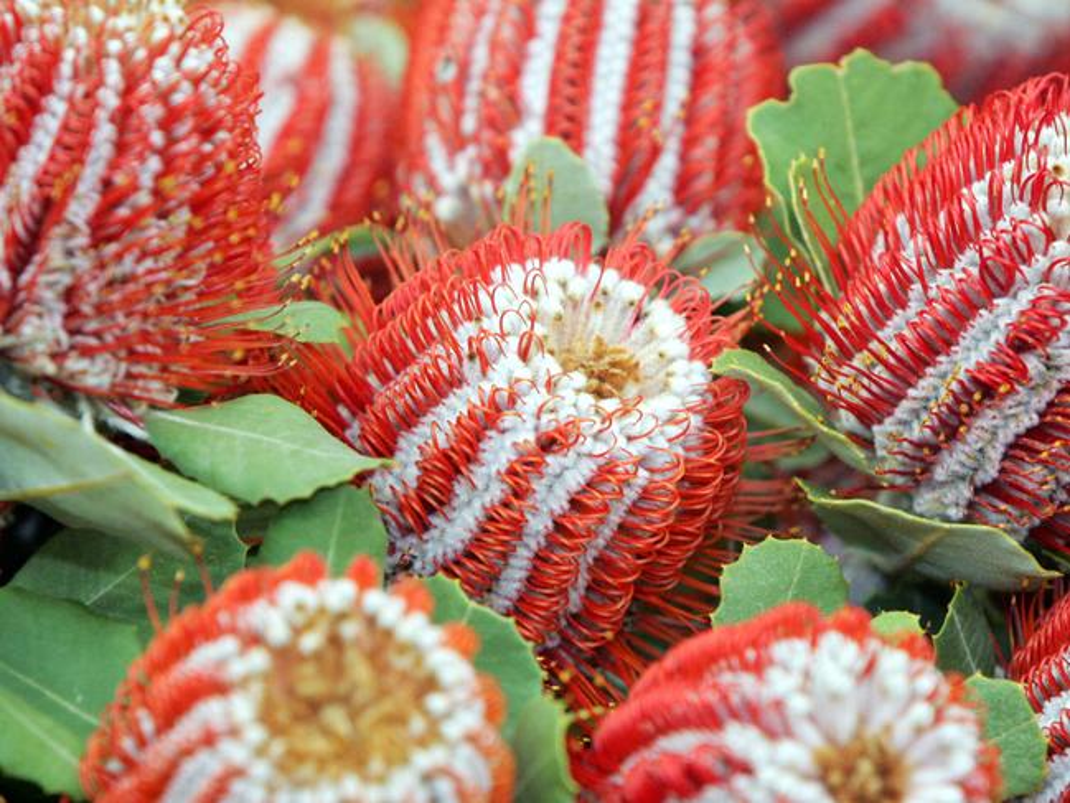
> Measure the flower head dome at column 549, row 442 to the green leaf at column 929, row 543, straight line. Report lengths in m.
0.085 m
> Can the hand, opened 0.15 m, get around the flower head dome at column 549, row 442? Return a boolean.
true
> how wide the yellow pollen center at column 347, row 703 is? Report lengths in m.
0.029 m
